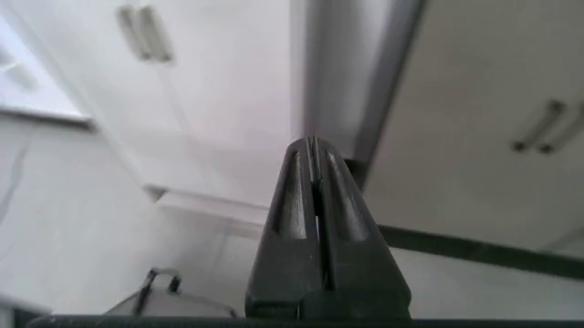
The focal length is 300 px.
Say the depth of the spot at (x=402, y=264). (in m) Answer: 0.897
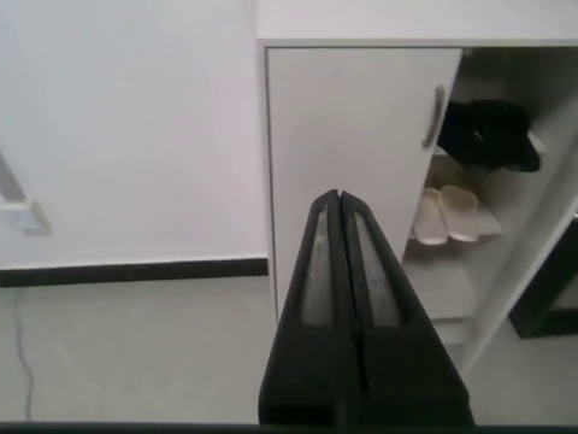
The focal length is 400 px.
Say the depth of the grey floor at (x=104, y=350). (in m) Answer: 0.960
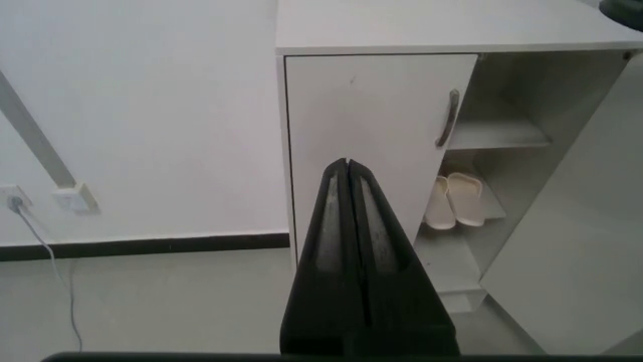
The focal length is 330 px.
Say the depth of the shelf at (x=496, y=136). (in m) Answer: 0.598
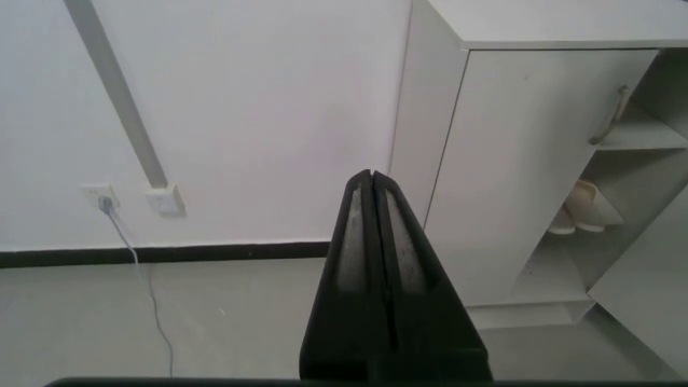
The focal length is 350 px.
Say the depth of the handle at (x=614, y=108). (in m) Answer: 0.469
